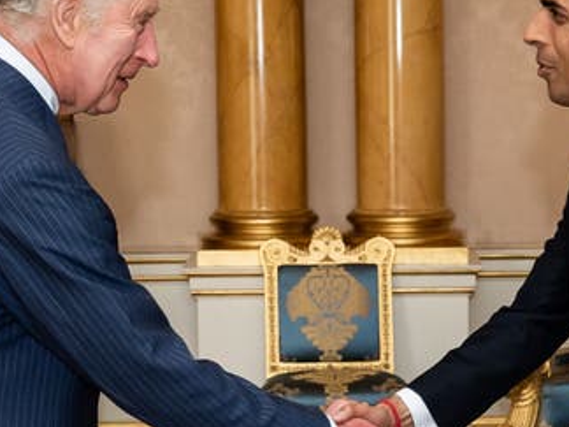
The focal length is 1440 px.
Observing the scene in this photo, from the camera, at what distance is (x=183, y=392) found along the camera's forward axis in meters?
2.16

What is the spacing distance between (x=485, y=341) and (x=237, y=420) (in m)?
0.82

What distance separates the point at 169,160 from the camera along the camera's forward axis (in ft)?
21.7

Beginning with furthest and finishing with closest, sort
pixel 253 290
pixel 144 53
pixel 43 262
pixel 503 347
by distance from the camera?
pixel 253 290, pixel 503 347, pixel 144 53, pixel 43 262

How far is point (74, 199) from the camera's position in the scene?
200 cm

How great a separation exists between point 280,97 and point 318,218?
0.67 m

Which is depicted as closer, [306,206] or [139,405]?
[139,405]

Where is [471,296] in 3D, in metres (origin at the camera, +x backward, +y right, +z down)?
(-6.19, 0.80, 0.35)

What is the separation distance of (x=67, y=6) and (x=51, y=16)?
3 cm

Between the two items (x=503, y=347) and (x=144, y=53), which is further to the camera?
(x=503, y=347)

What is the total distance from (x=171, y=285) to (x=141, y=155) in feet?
2.00

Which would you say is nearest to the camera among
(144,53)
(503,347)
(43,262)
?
(43,262)

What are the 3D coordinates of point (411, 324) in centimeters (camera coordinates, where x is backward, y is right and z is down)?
(-615, 54, 47)

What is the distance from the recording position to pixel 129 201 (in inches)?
261

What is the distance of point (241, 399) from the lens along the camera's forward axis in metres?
2.24

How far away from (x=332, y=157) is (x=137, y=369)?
180 inches

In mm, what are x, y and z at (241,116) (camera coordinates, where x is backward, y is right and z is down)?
(-6250, -185, -417)

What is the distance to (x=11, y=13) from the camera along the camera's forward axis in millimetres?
2186

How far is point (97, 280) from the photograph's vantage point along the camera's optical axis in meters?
2.02

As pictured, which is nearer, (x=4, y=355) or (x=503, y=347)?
(x=4, y=355)

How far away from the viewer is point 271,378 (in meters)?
5.76

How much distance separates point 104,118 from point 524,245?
2006 millimetres

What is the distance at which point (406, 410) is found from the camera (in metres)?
2.89
